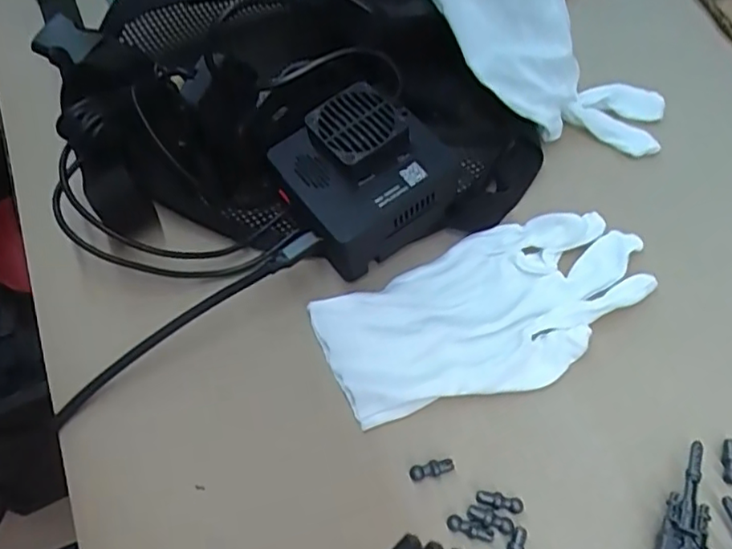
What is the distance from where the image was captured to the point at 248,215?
35.2 centimetres

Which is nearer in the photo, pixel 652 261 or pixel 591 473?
pixel 591 473

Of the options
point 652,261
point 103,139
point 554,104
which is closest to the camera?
point 103,139

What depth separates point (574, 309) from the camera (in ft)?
1.08

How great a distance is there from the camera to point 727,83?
1.439ft

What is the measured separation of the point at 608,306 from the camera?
1.081 feet

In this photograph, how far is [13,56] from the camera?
0.37 meters

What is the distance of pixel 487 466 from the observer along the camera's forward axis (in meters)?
0.29

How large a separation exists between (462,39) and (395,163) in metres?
0.12

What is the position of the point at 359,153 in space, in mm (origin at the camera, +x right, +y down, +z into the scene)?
(-3, -61, 313)

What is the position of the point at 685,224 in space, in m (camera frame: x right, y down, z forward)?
(0.196, -0.031, 0.379)

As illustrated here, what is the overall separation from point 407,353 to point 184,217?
14.7 cm

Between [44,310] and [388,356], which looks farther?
[44,310]

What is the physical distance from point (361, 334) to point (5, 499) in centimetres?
78.8

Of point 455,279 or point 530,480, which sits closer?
point 530,480

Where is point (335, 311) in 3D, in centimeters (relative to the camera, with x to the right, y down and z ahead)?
(-1.6, 1.9, 31.6)

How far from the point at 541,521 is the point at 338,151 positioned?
0.20 meters

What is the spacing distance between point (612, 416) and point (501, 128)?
18.8cm

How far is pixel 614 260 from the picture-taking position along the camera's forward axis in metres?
0.35

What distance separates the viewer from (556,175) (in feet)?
1.26

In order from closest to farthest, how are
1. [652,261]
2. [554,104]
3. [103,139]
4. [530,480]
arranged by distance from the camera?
[530,480] < [103,139] < [652,261] < [554,104]

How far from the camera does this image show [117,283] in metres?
0.33

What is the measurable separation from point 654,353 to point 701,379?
2.5 cm
